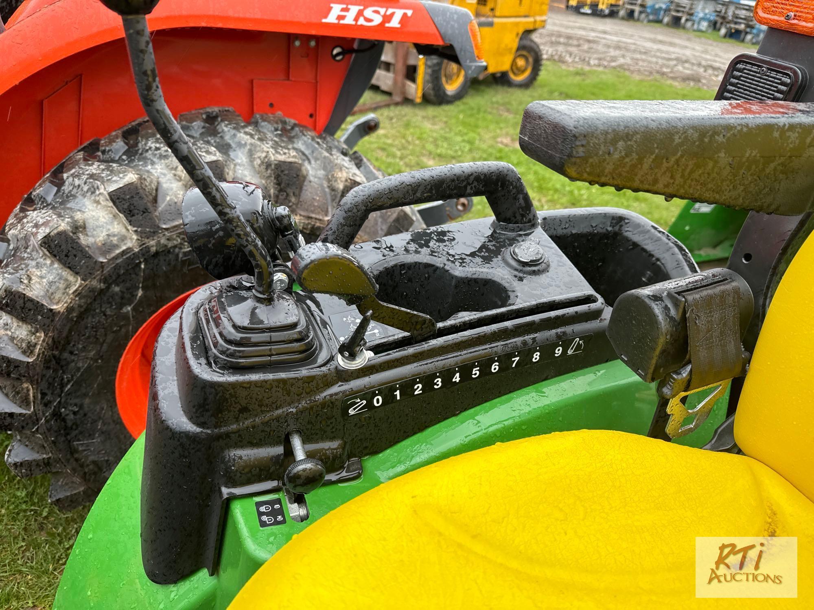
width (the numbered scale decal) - 1.5 centimetres
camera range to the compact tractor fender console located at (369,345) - 92.4 centimetres
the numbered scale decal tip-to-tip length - 24.6 centimetres
